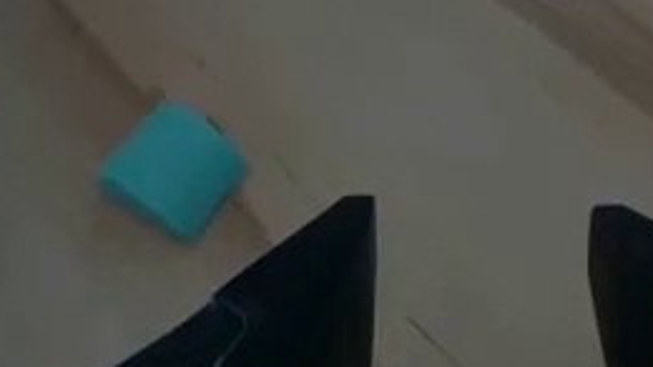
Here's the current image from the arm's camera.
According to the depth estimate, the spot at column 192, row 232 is 0.243 meters from the camera.
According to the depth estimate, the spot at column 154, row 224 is 0.251 meters from the camera.
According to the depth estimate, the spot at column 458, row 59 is 0.264 meters from the camera.
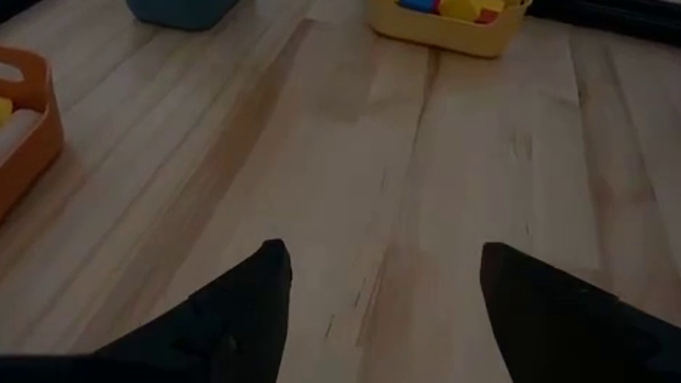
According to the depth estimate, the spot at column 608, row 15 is 0.507 meters from the camera.
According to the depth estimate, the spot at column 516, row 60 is 0.452 meters from the camera.
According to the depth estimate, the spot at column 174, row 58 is 0.407 meters from the camera.
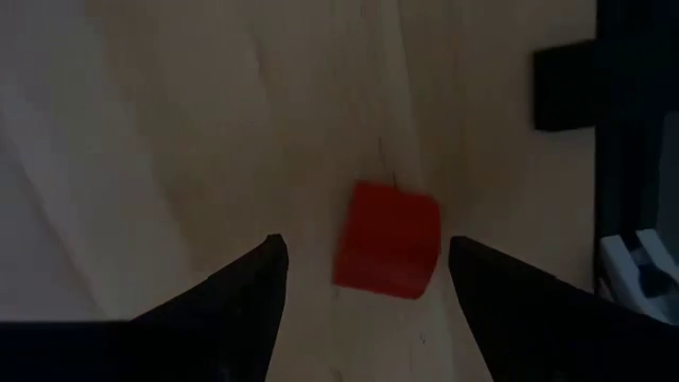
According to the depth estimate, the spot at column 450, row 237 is 0.122 meters from the camera.
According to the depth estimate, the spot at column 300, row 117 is 0.110 meters from the camera.
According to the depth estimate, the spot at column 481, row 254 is 0.090 meters from the camera.
